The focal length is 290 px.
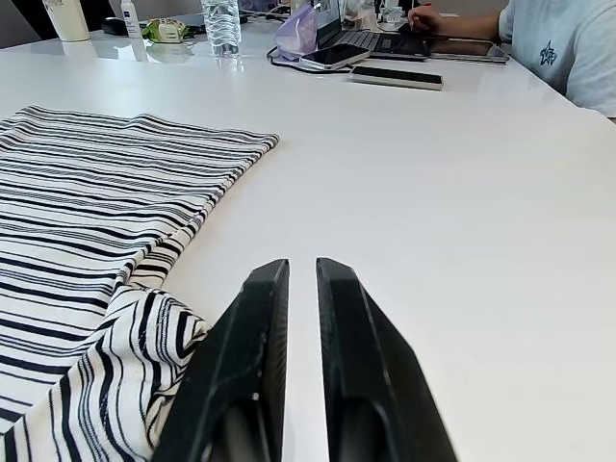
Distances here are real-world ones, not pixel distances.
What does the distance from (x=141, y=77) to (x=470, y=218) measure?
1.842ft

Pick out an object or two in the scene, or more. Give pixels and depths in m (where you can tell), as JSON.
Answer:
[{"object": "dark phone", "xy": [397, 77], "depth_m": 0.522}, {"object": "water bottle", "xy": [221, 24]}]

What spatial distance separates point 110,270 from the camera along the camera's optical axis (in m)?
0.17

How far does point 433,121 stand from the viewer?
0.39 metres

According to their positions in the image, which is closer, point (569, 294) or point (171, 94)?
point (569, 294)

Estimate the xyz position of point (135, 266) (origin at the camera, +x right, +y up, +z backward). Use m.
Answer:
(-0.102, -0.011, -0.174)

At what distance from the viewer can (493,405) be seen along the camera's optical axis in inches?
5.20

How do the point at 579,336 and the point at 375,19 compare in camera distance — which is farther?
the point at 375,19

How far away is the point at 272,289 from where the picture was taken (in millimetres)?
77

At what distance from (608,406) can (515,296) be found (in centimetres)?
6.6

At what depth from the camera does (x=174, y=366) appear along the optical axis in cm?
12.7

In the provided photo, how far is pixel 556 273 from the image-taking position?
193 mm

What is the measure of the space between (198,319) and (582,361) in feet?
0.64

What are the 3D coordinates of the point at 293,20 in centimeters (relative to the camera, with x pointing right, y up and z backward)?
(-2.9, 46.7, -60.1)

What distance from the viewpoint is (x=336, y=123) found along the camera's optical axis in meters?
0.37

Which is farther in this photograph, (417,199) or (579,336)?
(417,199)

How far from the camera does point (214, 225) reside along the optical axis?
0.22 meters

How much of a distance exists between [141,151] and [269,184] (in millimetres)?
144
